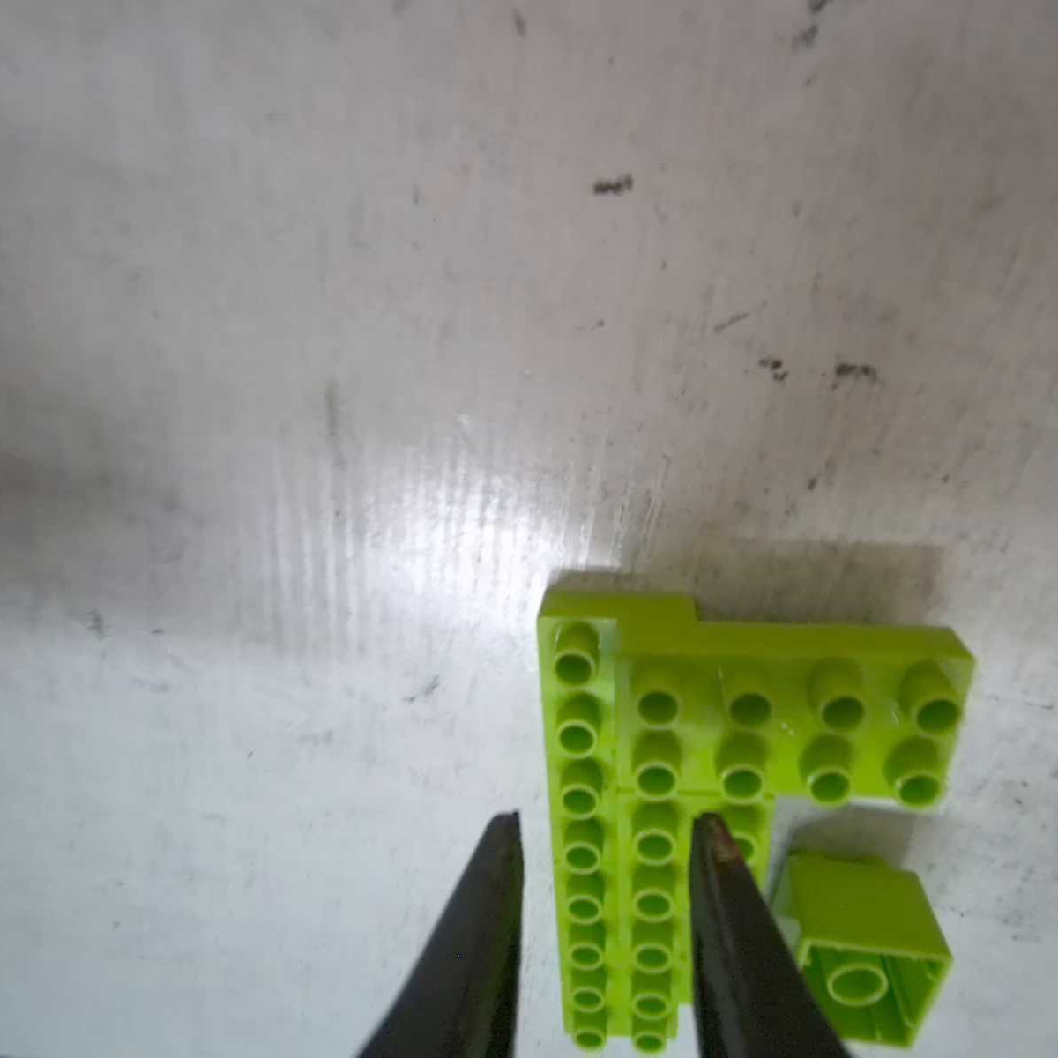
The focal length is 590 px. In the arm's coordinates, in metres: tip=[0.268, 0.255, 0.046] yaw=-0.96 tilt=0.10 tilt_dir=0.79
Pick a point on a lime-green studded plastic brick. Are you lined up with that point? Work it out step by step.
Lime-green studded plastic brick: pixel (696, 714)
Spot straight below the gripper: (614, 763)
Error right in the image ≈ 0.015 m
Error up in the image ≈ 0.010 m
Image right, in the arm's axes = (cos(yaw), sin(yaw)) = (cos(-0.96), sin(-0.96)) = (0.574, -0.819)
Image up, in the arm's axes = (-sin(yaw), cos(yaw)) = (0.819, 0.574)
Move = error right · image right + error up · image up = 0.015 · (0.574, -0.819) + 0.010 · (0.819, 0.574) = (0.017, -0.007) m
Target = tip + move = (0.268, 0.255) + (0.017, -0.007) = (0.285, 0.248) m
Distance to move = √(0.017² + (-0.007)²) = 0.018 m
Lined up (within 0.02 m)? 0.018 < 0.02, so yes
